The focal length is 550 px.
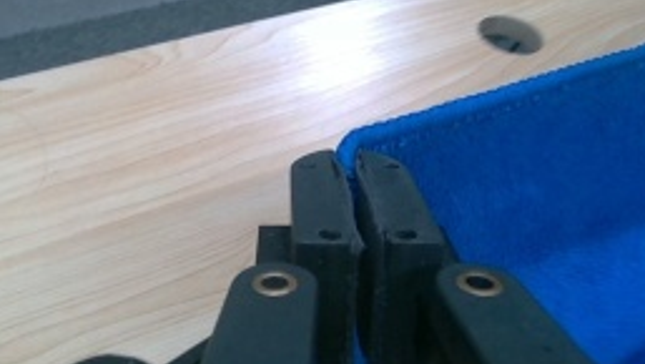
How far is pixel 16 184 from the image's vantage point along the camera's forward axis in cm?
28.0

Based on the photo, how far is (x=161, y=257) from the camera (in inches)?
10.36

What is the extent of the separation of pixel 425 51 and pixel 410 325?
33.6cm

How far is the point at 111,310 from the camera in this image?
0.243 metres

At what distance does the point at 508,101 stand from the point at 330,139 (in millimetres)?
180

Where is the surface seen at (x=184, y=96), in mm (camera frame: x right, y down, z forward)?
(-87, -54, 337)

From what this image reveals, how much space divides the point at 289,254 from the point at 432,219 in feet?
0.078

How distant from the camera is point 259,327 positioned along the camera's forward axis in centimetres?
6.5

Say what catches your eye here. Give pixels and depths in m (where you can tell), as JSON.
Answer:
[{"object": "wooden table", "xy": [8, 204], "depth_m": 0.271}, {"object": "blue cloth", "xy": [633, 229]}]

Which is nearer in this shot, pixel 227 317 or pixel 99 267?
pixel 227 317

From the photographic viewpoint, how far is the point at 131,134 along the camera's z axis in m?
0.312

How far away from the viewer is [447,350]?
7.0 centimetres

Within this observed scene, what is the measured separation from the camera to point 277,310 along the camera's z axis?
0.068 meters

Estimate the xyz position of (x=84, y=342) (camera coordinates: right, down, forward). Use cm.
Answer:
(-10.4, 7.0, 23.2)

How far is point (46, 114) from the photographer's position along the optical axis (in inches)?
12.39

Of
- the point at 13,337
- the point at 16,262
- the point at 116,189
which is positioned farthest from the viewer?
the point at 116,189

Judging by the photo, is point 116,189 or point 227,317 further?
point 116,189

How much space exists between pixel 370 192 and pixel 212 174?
0.705ft
